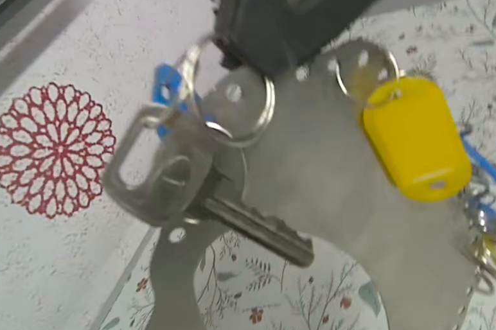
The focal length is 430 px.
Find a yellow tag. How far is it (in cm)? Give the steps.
Position in the image: (414, 138)
Opposite edges: (377, 157), (456, 124)
Span in pixels = √((456 − 377)² + (157 − 124)²) = 86 px
Real span ≈ 2.2 cm
Distance = focal length × real span ÷ span in pixels = 430 × 2.2 ÷ 86 = 11.0 cm
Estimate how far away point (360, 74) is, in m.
0.109
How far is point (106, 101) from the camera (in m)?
0.644
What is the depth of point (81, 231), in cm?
60.7
